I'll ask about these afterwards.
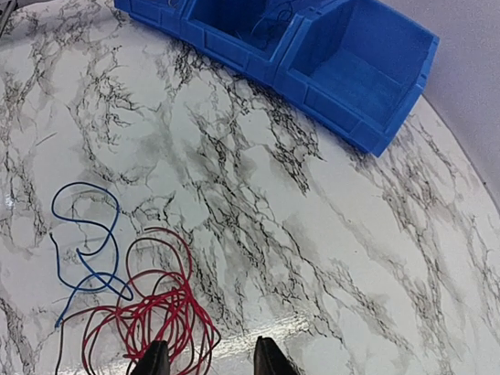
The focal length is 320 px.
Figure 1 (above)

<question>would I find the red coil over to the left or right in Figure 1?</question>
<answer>left</answer>
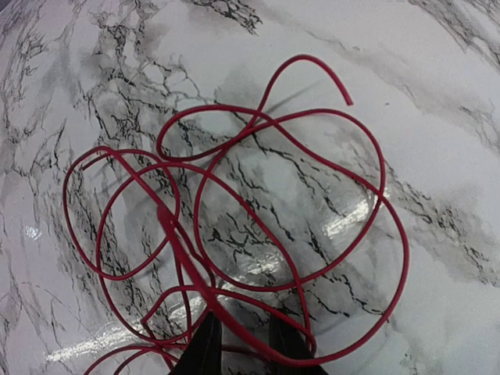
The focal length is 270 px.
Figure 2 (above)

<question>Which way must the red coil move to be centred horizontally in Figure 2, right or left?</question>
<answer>right</answer>
